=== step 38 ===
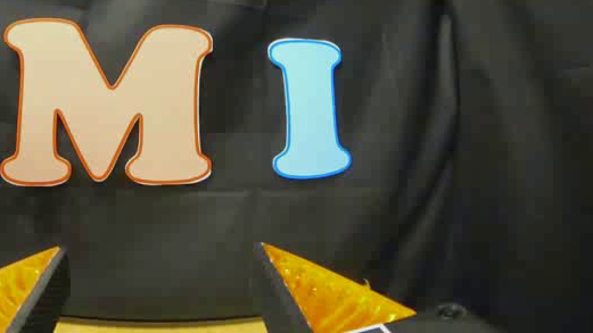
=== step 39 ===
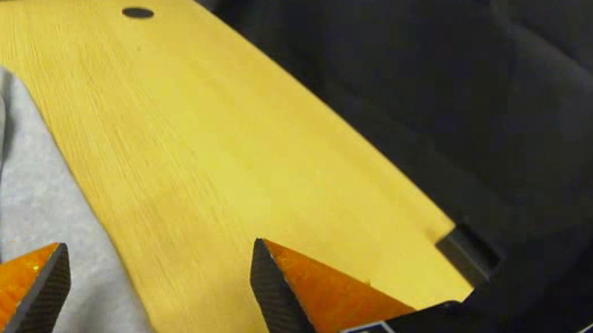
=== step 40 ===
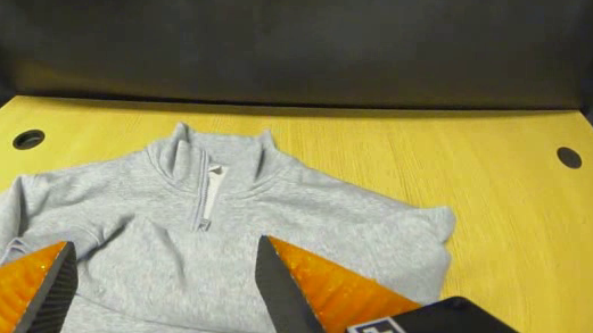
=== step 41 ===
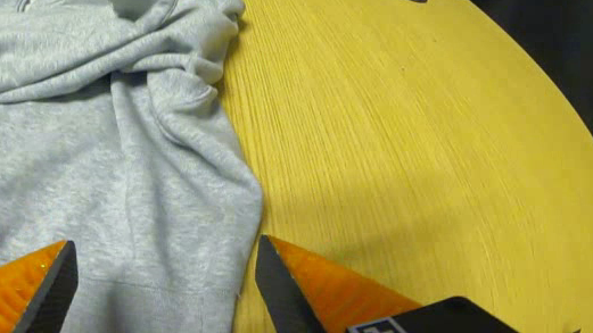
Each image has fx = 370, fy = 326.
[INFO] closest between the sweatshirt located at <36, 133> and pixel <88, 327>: Pixel <88, 327>
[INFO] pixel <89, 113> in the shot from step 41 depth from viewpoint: 23.8 centimeters
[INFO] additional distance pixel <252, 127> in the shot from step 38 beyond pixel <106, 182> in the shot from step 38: 11.9 centimeters
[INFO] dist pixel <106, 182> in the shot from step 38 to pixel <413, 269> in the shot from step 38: 76.0 centimeters
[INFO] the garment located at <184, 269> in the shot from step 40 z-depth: 32.3 centimeters
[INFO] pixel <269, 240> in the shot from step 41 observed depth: 15.8 centimeters
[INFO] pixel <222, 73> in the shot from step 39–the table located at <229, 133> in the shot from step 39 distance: 12.9 centimeters
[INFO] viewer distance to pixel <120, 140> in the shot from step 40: 49.3 centimeters
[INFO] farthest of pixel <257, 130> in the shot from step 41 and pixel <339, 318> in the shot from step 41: Pixel <257, 130> in the shot from step 41
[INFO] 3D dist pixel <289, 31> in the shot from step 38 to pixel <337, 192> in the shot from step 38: 39.5 centimeters
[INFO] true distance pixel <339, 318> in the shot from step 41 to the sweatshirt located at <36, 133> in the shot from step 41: 24.2 centimeters
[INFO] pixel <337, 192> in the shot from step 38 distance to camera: 76.6 centimeters
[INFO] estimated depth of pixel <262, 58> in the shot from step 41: 33.2 centimeters
